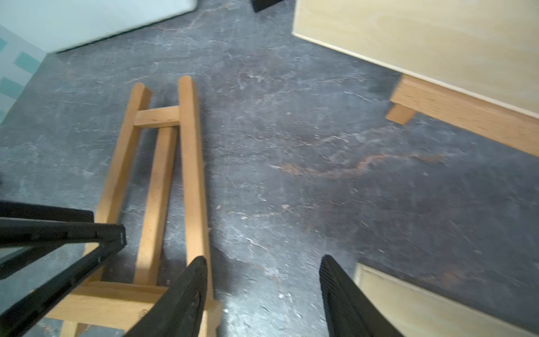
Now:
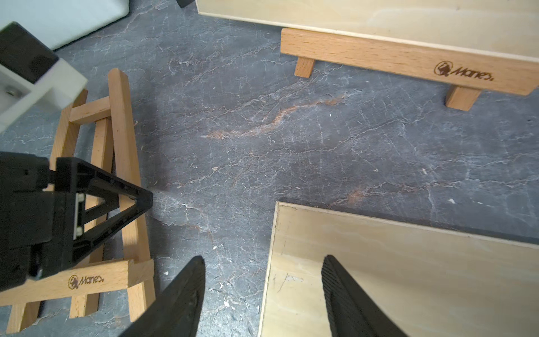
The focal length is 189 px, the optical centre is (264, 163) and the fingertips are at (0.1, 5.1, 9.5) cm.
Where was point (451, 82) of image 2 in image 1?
out of view
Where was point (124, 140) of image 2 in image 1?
[193, 160]
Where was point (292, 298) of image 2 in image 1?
out of view
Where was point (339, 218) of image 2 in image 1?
[435, 302]
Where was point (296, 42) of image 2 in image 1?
[416, 96]
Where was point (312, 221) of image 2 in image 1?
[401, 297]
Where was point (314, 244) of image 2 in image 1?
[403, 324]
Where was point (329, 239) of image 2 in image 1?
[421, 323]
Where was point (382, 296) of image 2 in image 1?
out of view
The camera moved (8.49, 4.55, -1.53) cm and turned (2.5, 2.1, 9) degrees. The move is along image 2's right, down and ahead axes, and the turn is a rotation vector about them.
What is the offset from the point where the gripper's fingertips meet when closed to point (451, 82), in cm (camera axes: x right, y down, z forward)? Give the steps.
Match in image 1: out of view, so can't triangulate
Depth ~ 15.6 cm
Right of the camera ~ 15.5 cm
Down from the camera ~ -6.3 cm
From the fingertips = (right, down, depth) - fingertips = (15.5, -6.3, 15.6) - (0.1, 5.1, 9.5) = (15.4, -11.4, 6.1) cm
If I closed now, would that point be between the fingertips? no
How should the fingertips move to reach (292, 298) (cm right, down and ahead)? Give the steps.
Match in image 1: out of view, so can't triangulate
Depth ~ 16.7 cm
Right of the camera ~ 2.5 cm
Down from the camera ~ 11.2 cm
From the fingertips = (right, down, depth) - fingertips = (2.5, 11.2, 16.7) - (0.1, 5.1, 9.5) = (2.4, 6.1, 7.2) cm
If I closed now, would that point be between the fingertips? no
